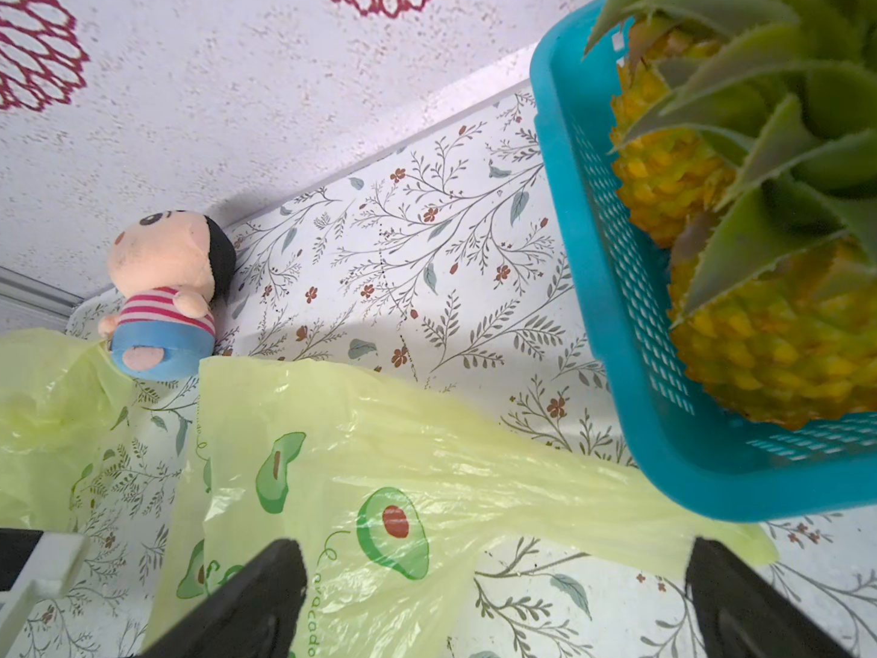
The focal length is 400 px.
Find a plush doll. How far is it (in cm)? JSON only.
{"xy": [174, 256], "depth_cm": 40.4}
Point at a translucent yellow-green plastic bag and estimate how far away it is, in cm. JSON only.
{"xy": [38, 396], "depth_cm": 38.4}
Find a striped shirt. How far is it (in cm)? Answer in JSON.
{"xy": [150, 306], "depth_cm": 39.1}
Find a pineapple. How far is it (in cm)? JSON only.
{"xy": [825, 112], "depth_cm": 8.8}
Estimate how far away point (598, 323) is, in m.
0.17
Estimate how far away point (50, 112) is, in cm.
41.8
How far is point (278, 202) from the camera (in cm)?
53.7
